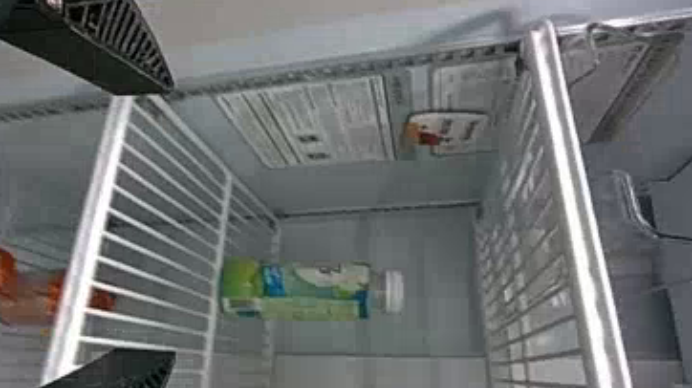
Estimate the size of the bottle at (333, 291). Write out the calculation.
Physical size: about 17.2 cm
Endpoints: (222, 287), (401, 294)
Size in the image = sqrt((401 - 222)^2 + (294 - 287)^2) = 179 px
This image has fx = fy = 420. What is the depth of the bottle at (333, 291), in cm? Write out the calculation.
Depth = focal length * physical size / size in the image = 420 * 17.2 / 179 = 40.4 cm
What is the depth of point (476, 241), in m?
0.537
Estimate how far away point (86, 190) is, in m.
0.531
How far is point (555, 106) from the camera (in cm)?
21.8
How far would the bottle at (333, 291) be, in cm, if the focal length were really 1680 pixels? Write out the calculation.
Depth = focal length * physical size / size in the image = 1680 * 17.2 / 179 = 161.4 cm
